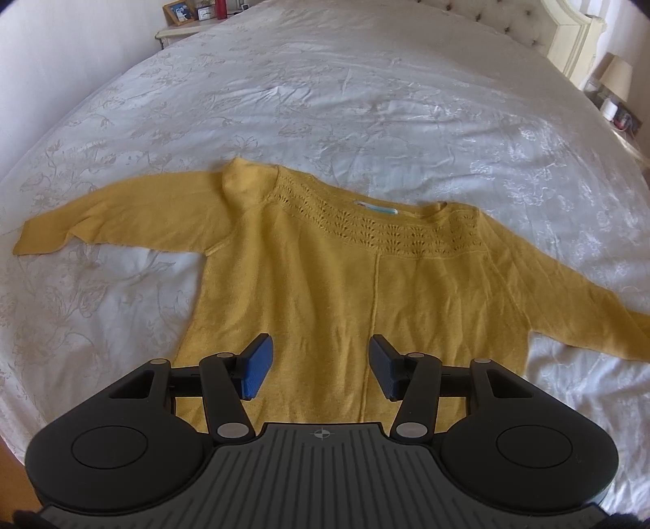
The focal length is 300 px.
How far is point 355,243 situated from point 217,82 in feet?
1.722

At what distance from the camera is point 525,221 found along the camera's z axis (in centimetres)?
39.3

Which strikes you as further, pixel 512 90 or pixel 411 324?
pixel 512 90

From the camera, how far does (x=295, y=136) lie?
17.90 inches

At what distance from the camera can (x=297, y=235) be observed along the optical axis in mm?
351

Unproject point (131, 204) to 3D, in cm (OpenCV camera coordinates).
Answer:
(-27.5, -9.4, 36.6)

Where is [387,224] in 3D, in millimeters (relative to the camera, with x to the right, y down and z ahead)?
(83, -58, 371)

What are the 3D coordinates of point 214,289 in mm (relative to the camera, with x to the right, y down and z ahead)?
(-117, 21, 314)

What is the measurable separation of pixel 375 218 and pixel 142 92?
2.096ft

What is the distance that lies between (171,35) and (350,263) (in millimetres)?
1707

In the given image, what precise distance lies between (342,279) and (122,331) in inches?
10.07

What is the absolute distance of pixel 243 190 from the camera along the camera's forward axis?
37.4 centimetres

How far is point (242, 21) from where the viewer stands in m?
0.789

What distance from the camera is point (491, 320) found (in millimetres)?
306

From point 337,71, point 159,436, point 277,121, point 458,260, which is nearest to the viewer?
point 159,436

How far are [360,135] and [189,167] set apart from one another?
27.9cm

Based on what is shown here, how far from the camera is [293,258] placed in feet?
1.104

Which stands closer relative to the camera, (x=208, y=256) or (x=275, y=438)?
(x=275, y=438)

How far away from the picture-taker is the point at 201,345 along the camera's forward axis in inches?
11.00

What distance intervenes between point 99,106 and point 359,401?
778mm

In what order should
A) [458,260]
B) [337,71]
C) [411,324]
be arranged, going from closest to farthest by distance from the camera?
[411,324], [458,260], [337,71]

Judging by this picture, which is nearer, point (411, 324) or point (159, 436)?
point (159, 436)

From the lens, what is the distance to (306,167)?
0.418 metres
